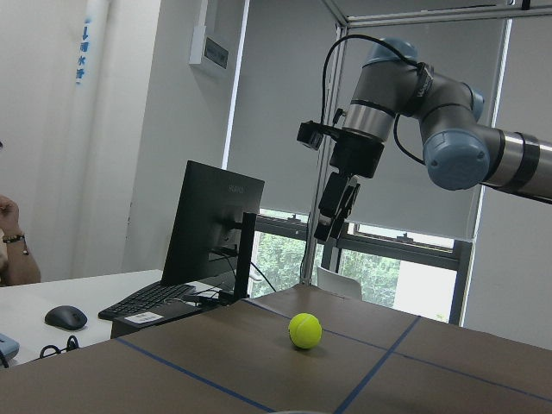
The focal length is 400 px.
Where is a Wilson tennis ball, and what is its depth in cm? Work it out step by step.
Pixel: (305, 329)
Edges: (305, 313), (305, 348)
Apparent span = 348 - 313 = 35 px
Real span ≈ 6.7 cm
Distance from the camera = focal length * real span / apparent span = 400 * 6.7 / 35 = 76.6 cm
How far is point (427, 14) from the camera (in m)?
1.20
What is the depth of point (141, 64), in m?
2.13
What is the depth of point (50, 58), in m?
2.21
